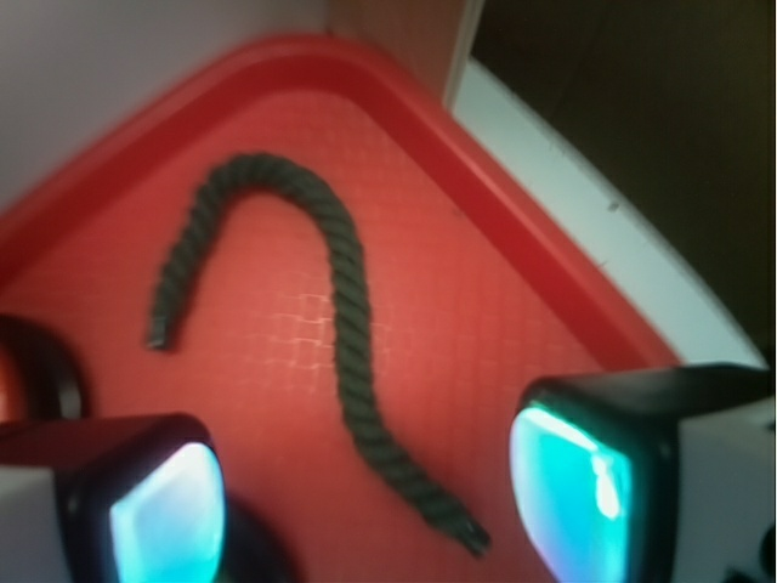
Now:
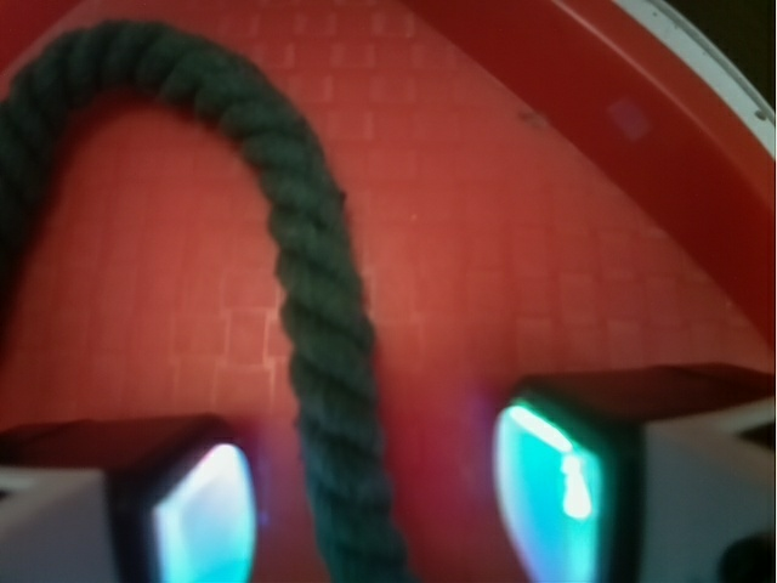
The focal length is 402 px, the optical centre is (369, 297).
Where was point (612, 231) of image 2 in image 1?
[490, 273]
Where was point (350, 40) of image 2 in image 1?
[373, 170]
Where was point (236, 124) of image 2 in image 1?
[316, 212]
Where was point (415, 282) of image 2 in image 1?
[393, 291]
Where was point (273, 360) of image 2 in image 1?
[326, 320]
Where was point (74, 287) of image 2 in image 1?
[236, 281]
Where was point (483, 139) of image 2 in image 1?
[432, 225]
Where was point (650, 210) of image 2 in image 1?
[511, 264]
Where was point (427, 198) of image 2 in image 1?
[402, 252]
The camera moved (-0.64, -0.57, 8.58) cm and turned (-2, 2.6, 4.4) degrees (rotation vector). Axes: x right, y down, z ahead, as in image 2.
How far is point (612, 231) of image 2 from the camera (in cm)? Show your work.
Same point in image 1: (490, 273)
Lens distortion: too large to triangulate
Depth ≈ 7.4 cm
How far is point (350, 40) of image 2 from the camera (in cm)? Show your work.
Same point in image 1: (373, 170)
Lens distortion: too large to triangulate
Depth ≈ 8.1 cm
